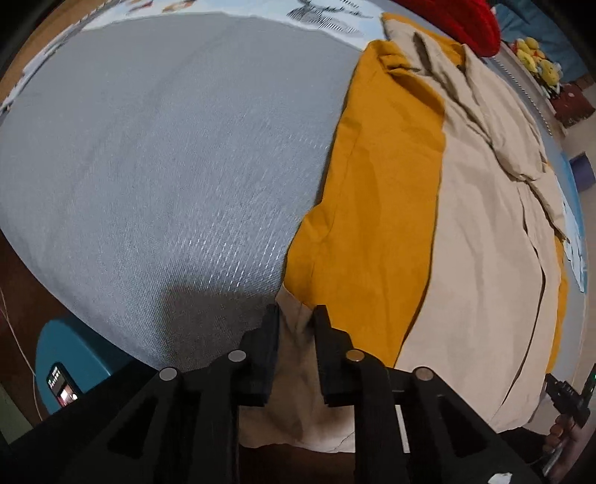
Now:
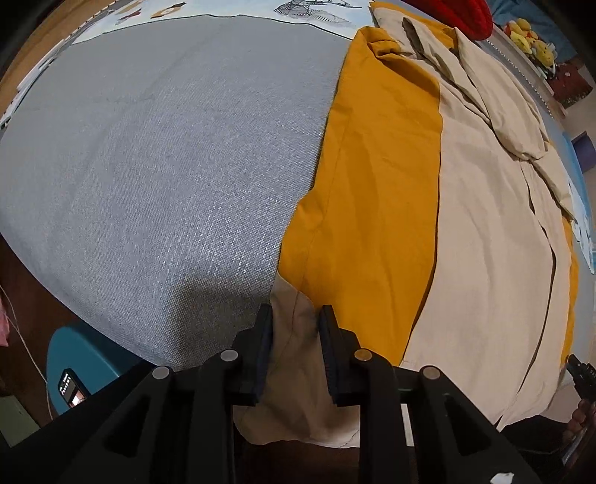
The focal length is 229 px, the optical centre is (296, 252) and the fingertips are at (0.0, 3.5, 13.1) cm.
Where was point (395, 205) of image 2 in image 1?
[395, 222]
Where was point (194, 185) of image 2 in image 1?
[198, 191]
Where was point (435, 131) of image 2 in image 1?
[437, 150]
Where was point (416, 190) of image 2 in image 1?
[416, 208]
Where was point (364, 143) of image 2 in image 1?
[371, 159]
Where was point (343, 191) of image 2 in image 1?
[348, 206]
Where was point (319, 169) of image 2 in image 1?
[327, 183]
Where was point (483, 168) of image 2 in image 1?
[480, 188]
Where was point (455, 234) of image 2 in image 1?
[449, 251]
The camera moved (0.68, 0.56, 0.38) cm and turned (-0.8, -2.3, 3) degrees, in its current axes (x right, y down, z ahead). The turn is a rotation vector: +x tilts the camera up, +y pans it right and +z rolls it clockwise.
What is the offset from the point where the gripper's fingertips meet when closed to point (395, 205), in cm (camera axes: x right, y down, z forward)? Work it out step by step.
In image 1: (395, 222)
Lens distortion: small
Corrected for the turn = (395, 222) rotated by (0.8, 2.3, -3) degrees = (404, 213)
Disparity in x = 404 - 395 = 9 px, too small to triangulate
Estimated depth ≈ 13.9 cm
Right of the camera ≈ 6.5 cm
Down from the camera ≈ -3.1 cm
Offset = (right, down, depth) - fingertips = (6.5, -3.1, 13.9) - (0.0, 3.5, 13.1) = (6.5, -6.6, 0.8) cm
Would closing now pinch that exact spot? no
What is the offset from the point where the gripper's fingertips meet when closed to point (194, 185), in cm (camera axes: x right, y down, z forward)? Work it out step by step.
In image 1: (198, 191)
Lens distortion: too large to triangulate
Estimated depth ≈ 13.7 cm
Right of the camera ≈ -6.8 cm
Down from the camera ≈ -4.5 cm
Offset = (right, down, depth) - fingertips = (-6.8, -4.5, 13.7) - (0.0, 3.5, 13.1) = (-6.8, -8.0, 0.6) cm
Would closing now pinch that exact spot? no
